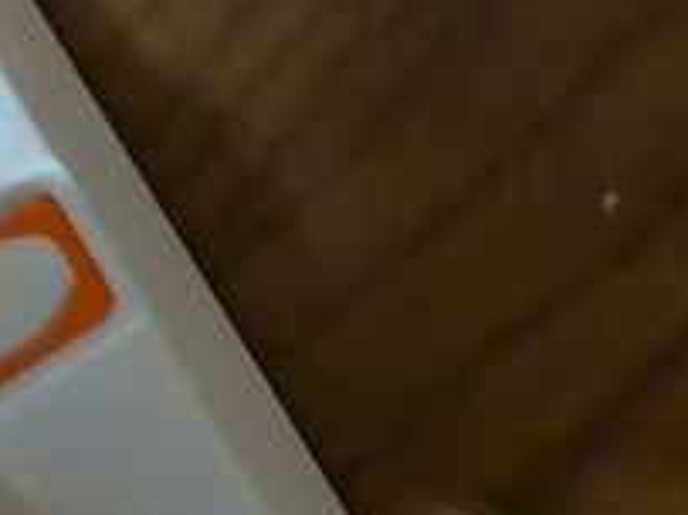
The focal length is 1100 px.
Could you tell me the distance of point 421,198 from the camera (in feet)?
0.405

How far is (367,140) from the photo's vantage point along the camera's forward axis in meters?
0.125

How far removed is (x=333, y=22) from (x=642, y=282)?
44 mm

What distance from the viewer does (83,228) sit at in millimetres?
115

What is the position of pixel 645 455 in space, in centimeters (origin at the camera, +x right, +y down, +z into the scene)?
(3.1, 2.1, 11.6)

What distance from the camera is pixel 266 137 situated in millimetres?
129

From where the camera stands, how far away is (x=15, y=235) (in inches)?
4.51

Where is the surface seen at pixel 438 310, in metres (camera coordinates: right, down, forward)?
(0.010, 0.006, 0.123)

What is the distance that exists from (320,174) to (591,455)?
0.043 meters

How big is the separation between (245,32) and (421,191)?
2.8cm

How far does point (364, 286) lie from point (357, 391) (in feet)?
0.039

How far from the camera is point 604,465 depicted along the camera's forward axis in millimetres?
118

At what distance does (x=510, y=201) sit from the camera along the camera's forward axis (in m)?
0.120

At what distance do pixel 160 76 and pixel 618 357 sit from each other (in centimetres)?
6.2

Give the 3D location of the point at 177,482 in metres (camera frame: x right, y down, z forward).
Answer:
(-0.017, 0.023, 0.110)

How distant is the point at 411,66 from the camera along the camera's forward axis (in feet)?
0.405

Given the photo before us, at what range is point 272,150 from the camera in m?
0.129
